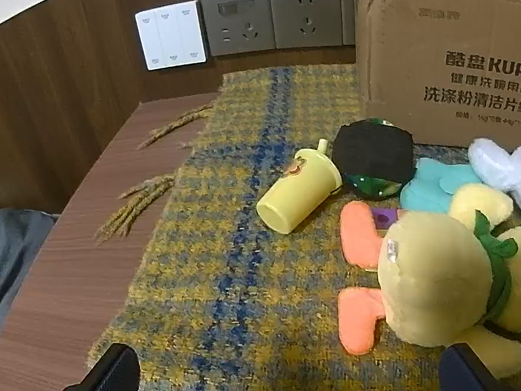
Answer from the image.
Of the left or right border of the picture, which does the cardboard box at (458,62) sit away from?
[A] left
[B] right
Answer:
A
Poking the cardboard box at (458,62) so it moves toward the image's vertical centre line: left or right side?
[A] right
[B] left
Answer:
A
